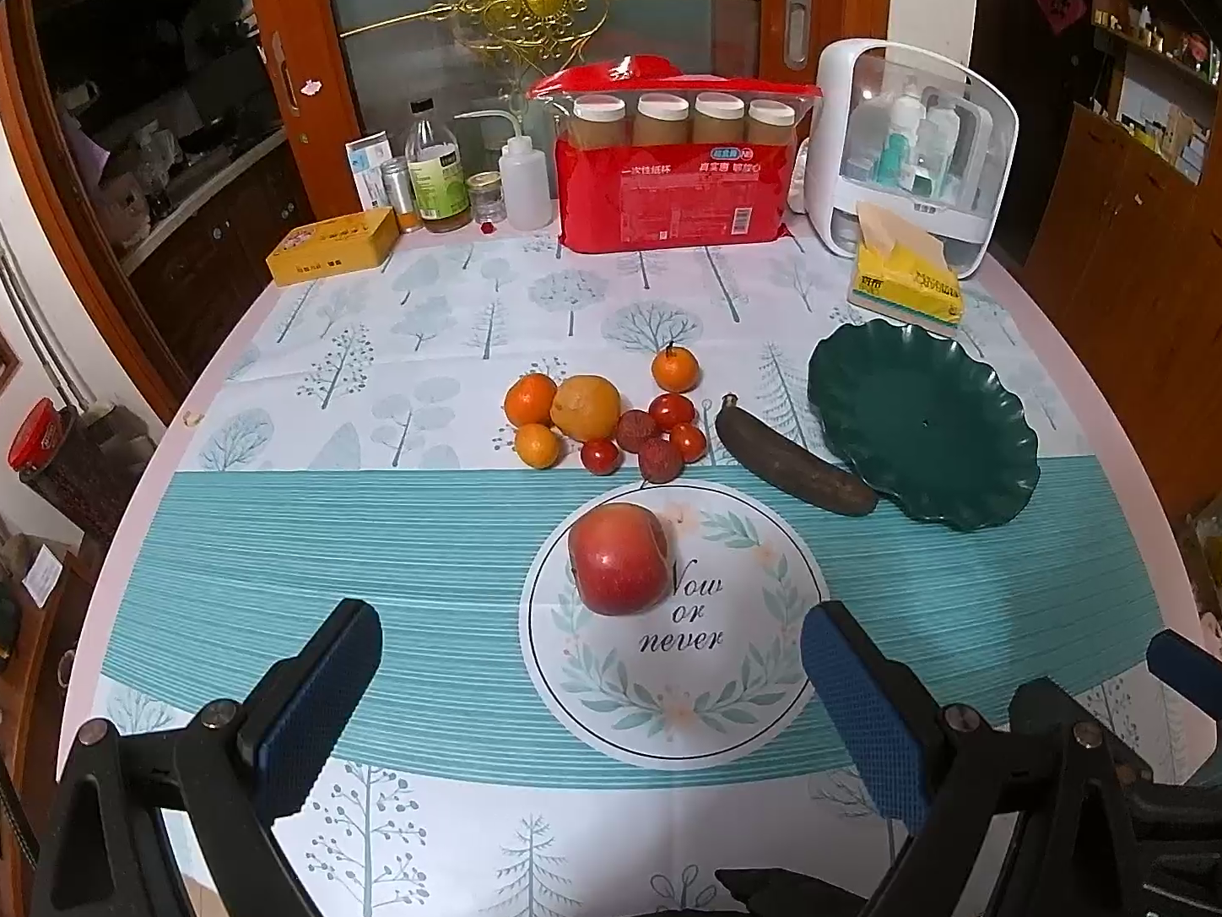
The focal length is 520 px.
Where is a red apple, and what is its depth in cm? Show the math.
Location: (619, 557)
Edge pixels: (610, 503), (630, 615)
Size in pixels = sqrt((630 - 610)^2 + (615 - 503)^2) = 114 px
Physical size ≈ 6.7 cm
Depth = focal length * physical size / size in pixels = 520 * 6.7 / 114 = 30.6 cm
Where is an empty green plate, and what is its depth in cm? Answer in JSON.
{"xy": [927, 429], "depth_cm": 38.6}
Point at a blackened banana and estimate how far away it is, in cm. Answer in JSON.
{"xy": [792, 463], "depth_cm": 34.8}
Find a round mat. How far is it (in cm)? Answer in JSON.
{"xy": [678, 691], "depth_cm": 28.5}
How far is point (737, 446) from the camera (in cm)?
37.5
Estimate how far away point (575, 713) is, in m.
0.281
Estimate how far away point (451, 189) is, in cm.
62.1
